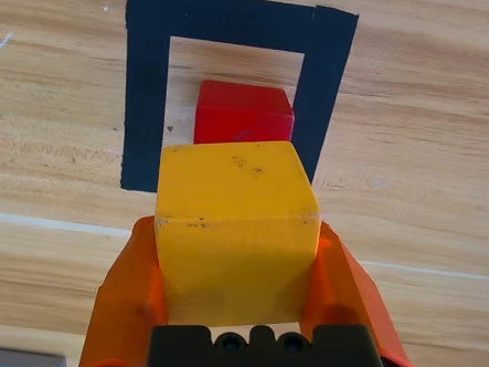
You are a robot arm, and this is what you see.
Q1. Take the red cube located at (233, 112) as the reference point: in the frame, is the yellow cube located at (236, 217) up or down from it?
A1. Down

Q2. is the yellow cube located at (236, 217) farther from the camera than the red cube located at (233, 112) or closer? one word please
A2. Closer

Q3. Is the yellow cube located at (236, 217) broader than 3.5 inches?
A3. No

